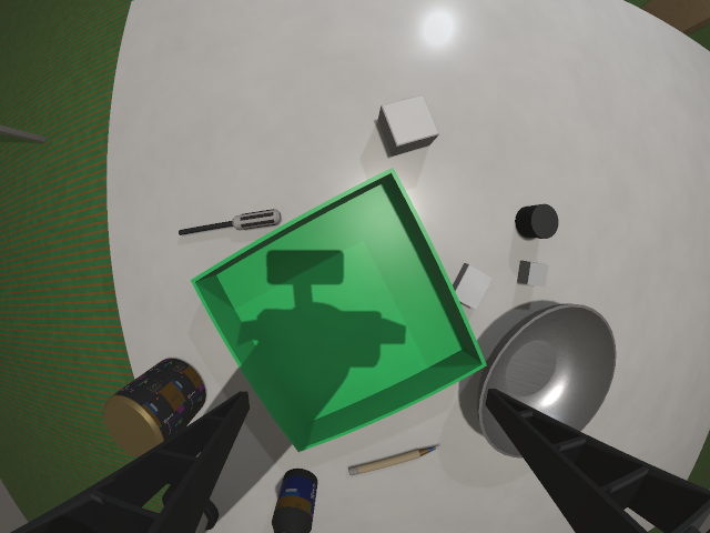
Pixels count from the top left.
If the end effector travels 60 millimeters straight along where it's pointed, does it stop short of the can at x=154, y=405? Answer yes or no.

Yes

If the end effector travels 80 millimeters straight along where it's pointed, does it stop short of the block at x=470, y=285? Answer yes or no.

Yes

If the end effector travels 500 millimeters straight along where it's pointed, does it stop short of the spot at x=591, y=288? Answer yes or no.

No

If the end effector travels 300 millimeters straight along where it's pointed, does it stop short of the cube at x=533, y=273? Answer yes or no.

No

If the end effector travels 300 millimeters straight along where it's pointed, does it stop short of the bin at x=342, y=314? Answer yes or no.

No

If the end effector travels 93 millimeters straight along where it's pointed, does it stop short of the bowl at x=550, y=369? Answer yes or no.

Yes

